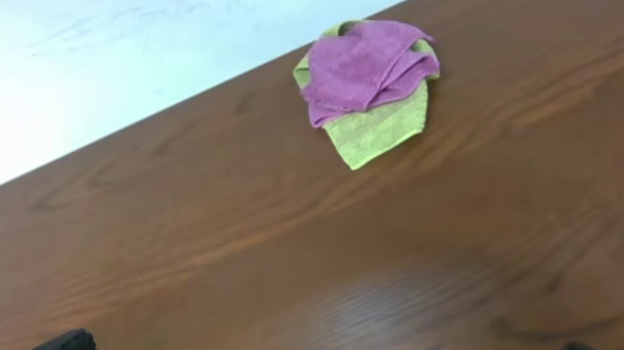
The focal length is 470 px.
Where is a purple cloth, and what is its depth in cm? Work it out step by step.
Location: (367, 67)
Opposite edges: (305, 87), (412, 50)
Span in pixels = √((412 - 305)² + (87 - 50)²) = 113 px
True span ≈ 14.7 cm
Distance = focal length · true span / span in pixels = 470 · 14.7 / 113 = 61.1 cm
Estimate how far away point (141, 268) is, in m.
0.544
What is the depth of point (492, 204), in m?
0.456
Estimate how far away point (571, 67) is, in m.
0.542
